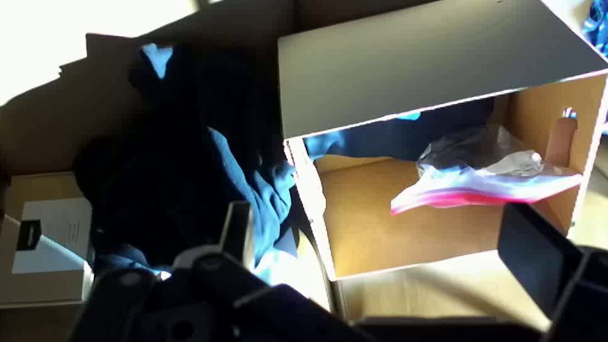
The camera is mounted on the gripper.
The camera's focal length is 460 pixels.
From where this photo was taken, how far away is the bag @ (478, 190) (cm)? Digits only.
67.0

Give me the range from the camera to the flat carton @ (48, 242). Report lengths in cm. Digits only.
77.3

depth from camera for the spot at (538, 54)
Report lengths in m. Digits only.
0.575

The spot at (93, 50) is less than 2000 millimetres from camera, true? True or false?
True

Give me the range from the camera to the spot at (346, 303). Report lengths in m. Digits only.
0.773

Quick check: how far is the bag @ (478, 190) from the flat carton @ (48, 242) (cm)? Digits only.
70.4

